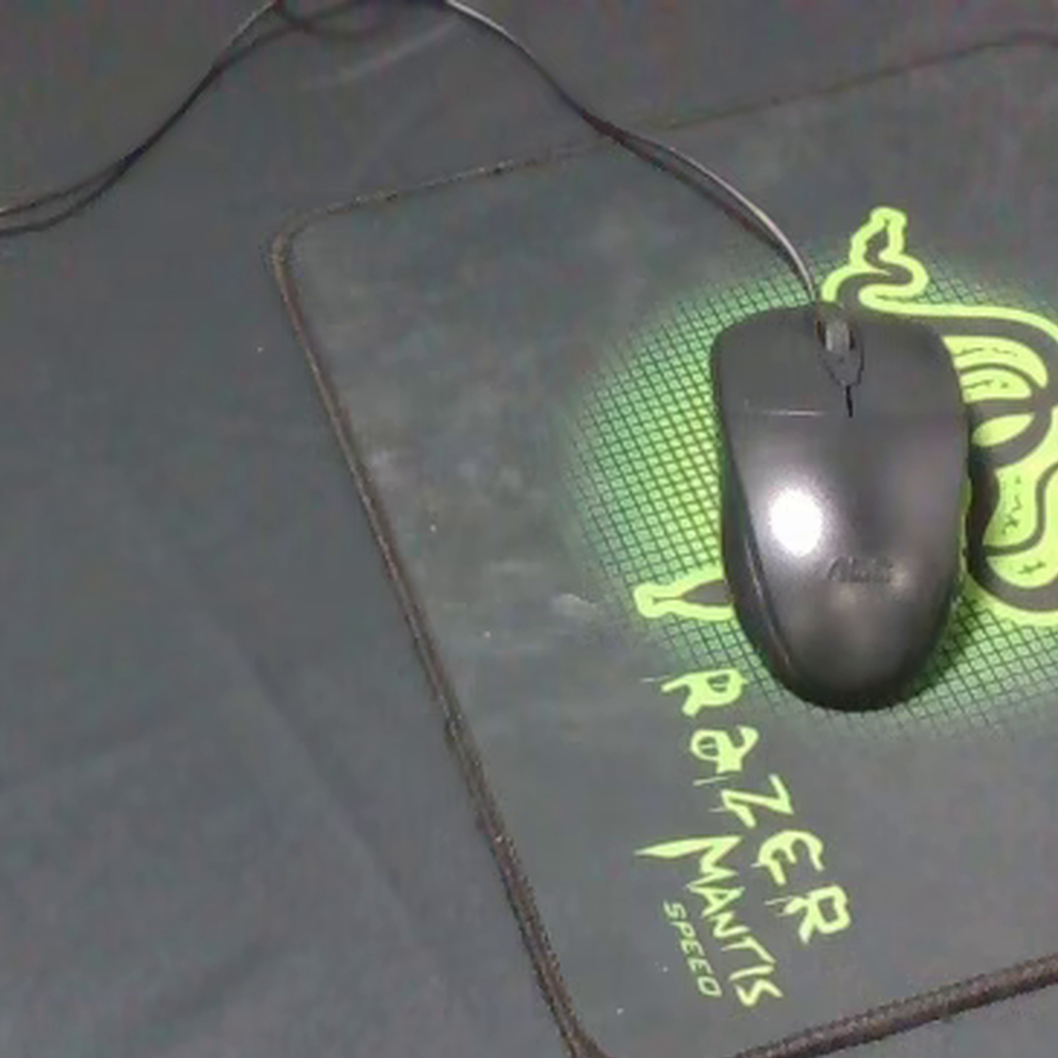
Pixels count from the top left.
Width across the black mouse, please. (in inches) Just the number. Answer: 2
